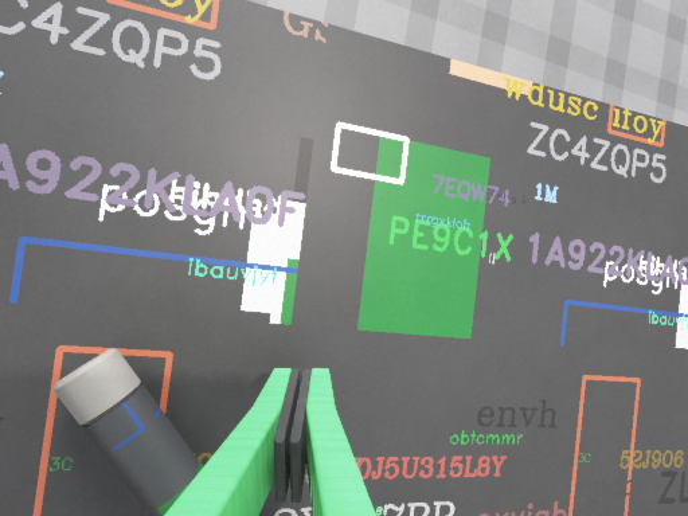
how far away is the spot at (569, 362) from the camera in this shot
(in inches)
5.7in.
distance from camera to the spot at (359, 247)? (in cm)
12.3cm.
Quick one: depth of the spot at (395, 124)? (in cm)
12.6cm.
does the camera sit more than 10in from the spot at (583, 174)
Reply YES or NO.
NO.
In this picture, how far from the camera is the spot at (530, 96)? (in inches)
5.5in.
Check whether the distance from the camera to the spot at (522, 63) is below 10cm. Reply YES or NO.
NO.
